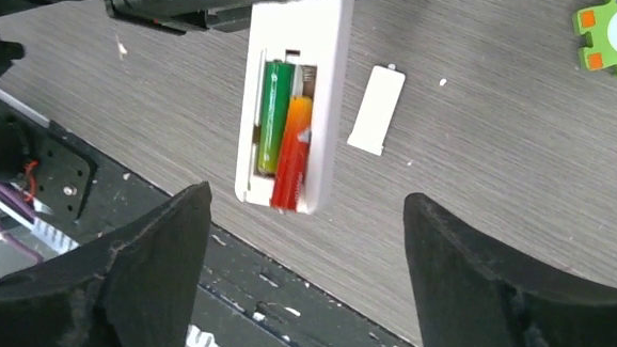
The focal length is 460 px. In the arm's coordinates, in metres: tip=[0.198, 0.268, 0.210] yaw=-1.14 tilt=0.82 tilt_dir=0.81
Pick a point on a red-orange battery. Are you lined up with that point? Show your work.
Red-orange battery: at (297, 130)
Where the gripper would land if lowered vertically: (339, 180)
Offset right in the picture ≈ -0.014 m
Offset up in the picture ≈ 0.021 m
Picture right, in the arm's axes = (cos(yaw), sin(yaw)) = (cos(-1.14), sin(-1.14)) = (0.418, -0.909)
Picture up, in the arm's axes = (-sin(yaw), cos(yaw)) = (0.909, 0.418)
Move = offset right * picture right + offset up * picture up = -0.014 * (0.418, -0.909) + 0.021 * (0.909, 0.418) = (0.013, 0.022) m
Target = tip + move = (0.198, 0.268) + (0.013, 0.022) = (0.211, 0.290) m
Distance to move = sqrt(0.013^2 + 0.022^2) = 0.026 m
Lined up (within 0.02 m)? 0.026 >= 0.02, so no
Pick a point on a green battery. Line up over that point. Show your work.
Green battery: at (279, 71)
Where the gripper would land if lowered vertically: (339, 180)
Offset right in the picture ≈ -0.022 m
Offset up in the picture ≈ 0.043 m
Picture right, in the arm's axes = (cos(yaw), sin(yaw)) = (cos(-1.14), sin(-1.14)) = (0.418, -0.909)
Picture up, in the arm's axes = (-sin(yaw), cos(yaw)) = (0.909, 0.418)
Move = offset right * picture right + offset up * picture up = -0.022 * (0.418, -0.909) + 0.043 * (0.909, 0.418) = (0.030, 0.038) m
Target = tip + move = (0.198, 0.268) + (0.030, 0.038) = (0.228, 0.306) m
Distance to move = sqrt(0.030^2 + 0.038^2) = 0.048 m
Already lined up (within 0.02 m)? 0.048 >= 0.02, so no
